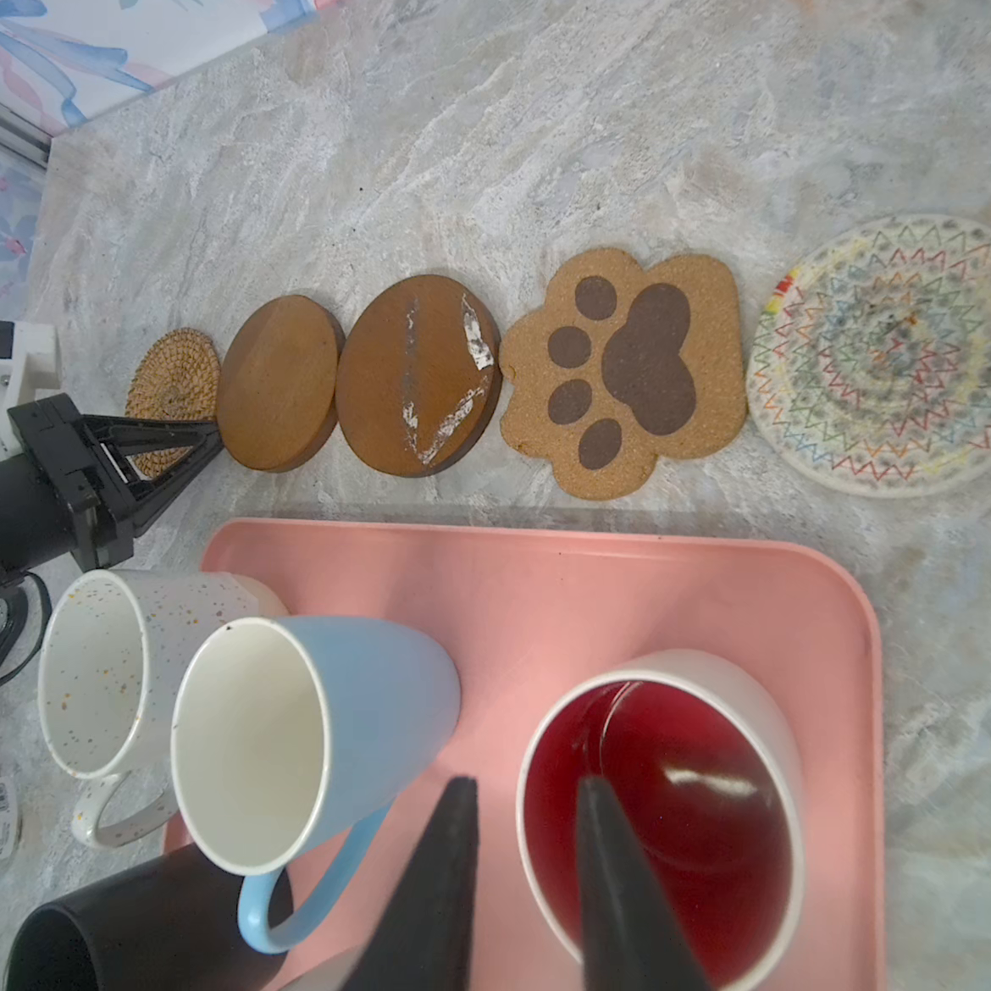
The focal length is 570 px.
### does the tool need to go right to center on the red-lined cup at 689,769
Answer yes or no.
yes

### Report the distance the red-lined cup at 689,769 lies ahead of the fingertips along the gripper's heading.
9.8 centimetres

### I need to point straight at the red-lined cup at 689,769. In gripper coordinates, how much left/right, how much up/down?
right 6.2 centimetres, then down 11.4 centimetres

